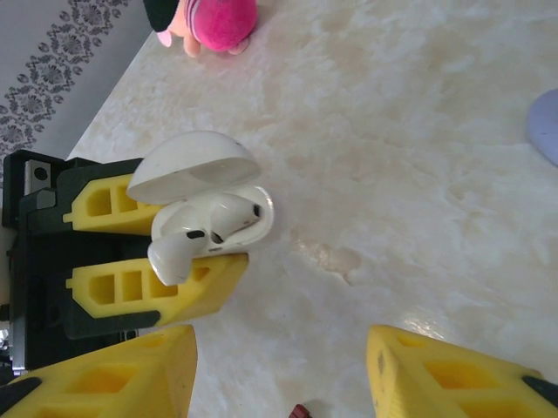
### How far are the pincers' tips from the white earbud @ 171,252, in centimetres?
The white earbud @ 171,252 is 4.3cm away.

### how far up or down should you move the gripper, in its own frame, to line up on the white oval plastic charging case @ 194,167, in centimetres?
The TCP, moving up or down in the gripper frame to center on the white oval plastic charging case @ 194,167, needs to go 4.0cm up.

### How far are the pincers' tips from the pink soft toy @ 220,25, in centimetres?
The pink soft toy @ 220,25 is 42.4cm away.

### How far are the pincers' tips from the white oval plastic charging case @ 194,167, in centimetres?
The white oval plastic charging case @ 194,167 is 5.5cm away.

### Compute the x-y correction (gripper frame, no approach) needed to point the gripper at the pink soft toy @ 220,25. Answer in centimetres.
In the gripper's frame, pointing the fingers straight at the pink soft toy @ 220,25 calls for a shift of 7.7cm left and 9.3cm up.

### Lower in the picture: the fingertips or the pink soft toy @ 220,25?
The fingertips are lower in the picture.

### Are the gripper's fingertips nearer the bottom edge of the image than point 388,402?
No.

